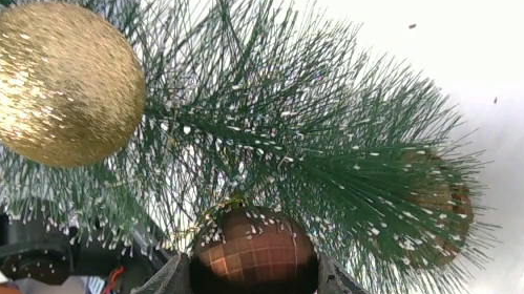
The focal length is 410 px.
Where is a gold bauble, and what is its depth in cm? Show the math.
Position in the image: (56, 82)
Opposite edges: (38, 1), (38, 162)
Span in the image = 162 - 1 = 161 px
Real span: about 3.5 cm
Depth = focal length * real span / span in the image = 410 * 3.5 / 161 = 8.9 cm
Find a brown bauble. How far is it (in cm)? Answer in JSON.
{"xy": [252, 280], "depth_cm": 13.2}
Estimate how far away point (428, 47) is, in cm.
29.9
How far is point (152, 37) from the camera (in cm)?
14.5
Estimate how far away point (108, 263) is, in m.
0.511
